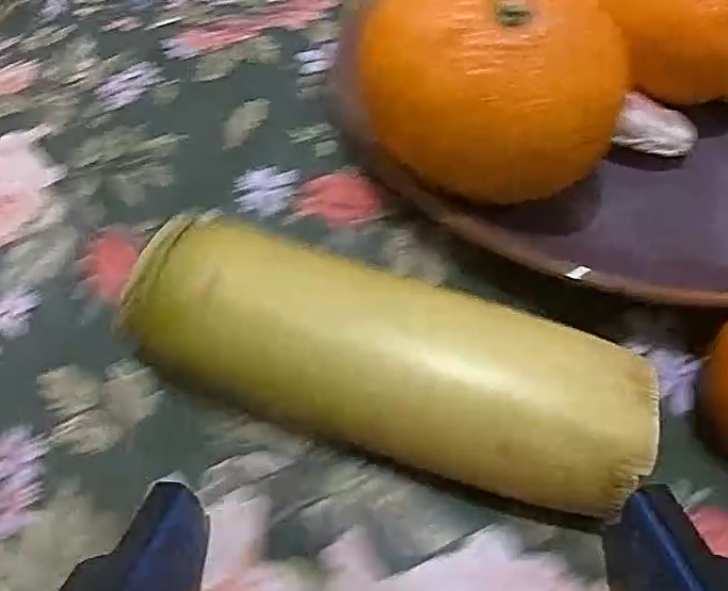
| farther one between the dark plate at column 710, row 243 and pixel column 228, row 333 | the dark plate at column 710, row 243 |
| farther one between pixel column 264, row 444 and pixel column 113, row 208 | pixel column 113, row 208 |
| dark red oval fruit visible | no |
